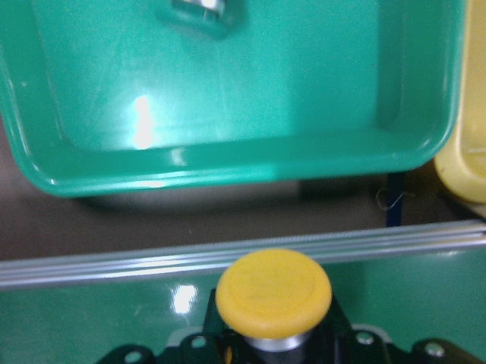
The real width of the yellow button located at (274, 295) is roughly 3.9 cm.
